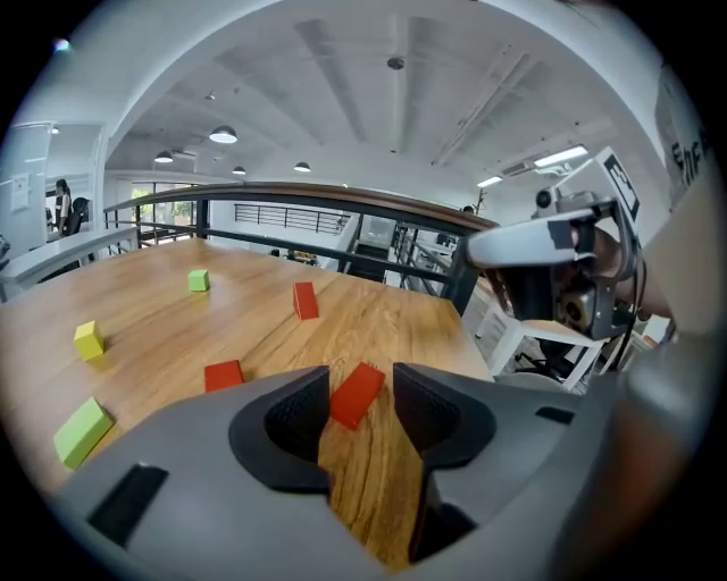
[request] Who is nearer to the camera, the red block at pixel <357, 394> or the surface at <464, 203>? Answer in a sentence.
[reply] It's the red block at pixel <357, 394>.
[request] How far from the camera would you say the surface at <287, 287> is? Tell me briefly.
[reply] 1.1 feet or so.
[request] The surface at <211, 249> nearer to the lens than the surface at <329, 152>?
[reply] yes
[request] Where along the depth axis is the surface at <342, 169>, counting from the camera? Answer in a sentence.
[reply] Its depth is about 15.1 feet.
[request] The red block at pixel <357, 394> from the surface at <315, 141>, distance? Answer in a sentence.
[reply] That's roughly 19.4 feet.
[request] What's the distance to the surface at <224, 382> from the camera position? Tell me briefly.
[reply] Somewhere near 0.3 feet.
